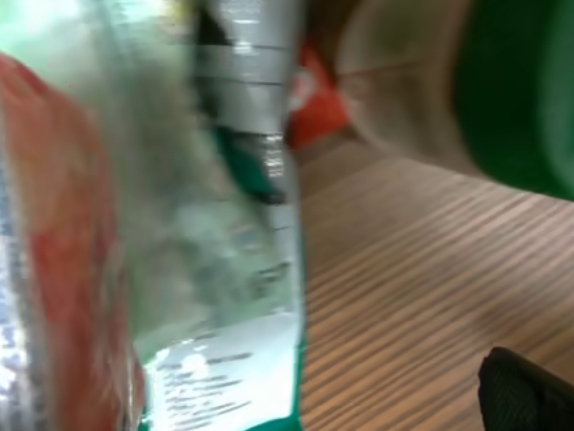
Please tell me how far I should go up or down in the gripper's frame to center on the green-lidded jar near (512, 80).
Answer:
Move the gripper 6.0cm up.
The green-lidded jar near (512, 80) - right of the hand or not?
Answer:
Yes.
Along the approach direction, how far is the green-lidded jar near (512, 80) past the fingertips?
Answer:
Estimated 2.1cm.
